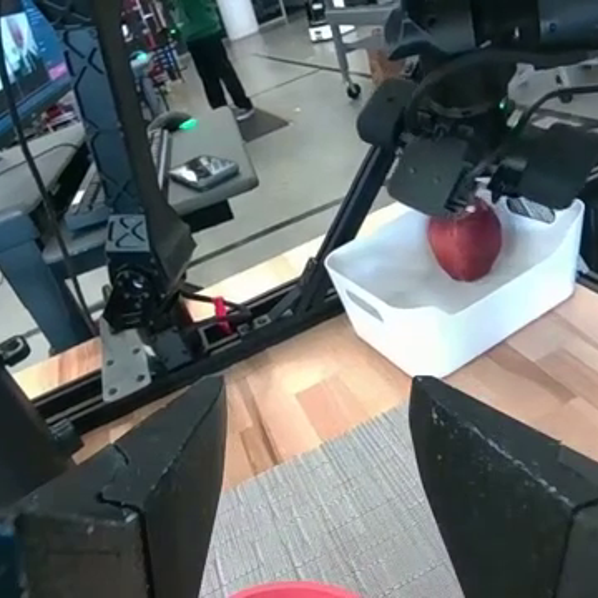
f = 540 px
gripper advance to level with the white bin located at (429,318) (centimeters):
28.4
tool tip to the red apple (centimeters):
43.8
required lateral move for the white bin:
right
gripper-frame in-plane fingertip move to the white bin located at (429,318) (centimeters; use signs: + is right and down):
[10.9, 9.4]
